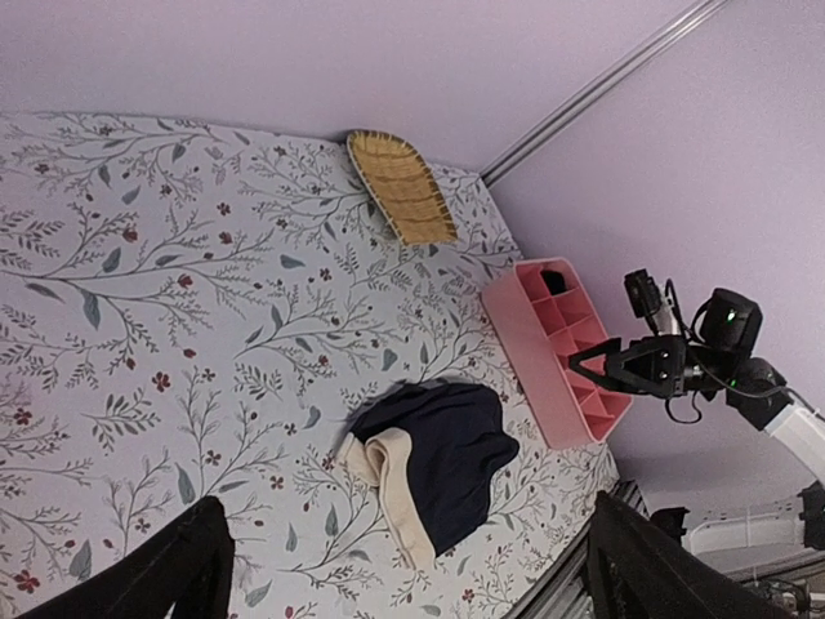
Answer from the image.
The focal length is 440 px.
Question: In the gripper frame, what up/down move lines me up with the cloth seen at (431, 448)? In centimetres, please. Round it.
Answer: Down by 27 cm

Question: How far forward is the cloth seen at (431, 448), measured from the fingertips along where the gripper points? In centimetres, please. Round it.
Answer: 30 cm

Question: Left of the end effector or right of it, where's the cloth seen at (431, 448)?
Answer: Right

